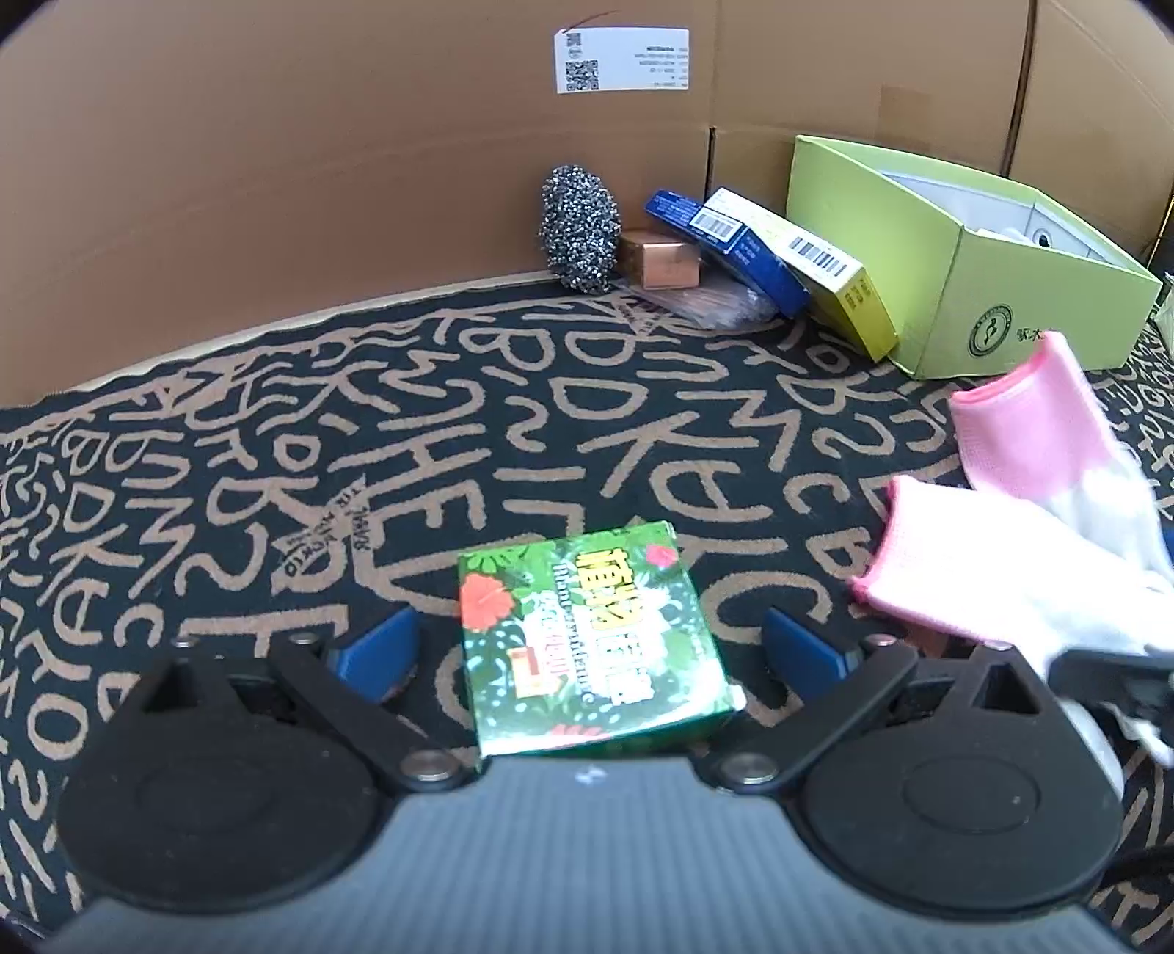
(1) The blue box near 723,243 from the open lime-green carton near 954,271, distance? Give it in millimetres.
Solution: Around 111 millimetres.
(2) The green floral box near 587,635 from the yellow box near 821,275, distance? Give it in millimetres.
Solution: Around 190 millimetres.
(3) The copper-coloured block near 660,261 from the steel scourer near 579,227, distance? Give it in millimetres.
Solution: Around 51 millimetres.
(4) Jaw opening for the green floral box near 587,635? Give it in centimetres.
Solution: Best guess: 5.8 centimetres.
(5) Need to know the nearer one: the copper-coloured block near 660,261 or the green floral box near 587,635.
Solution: The green floral box is nearer.
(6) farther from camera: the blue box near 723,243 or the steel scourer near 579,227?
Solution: The more distant is the steel scourer.
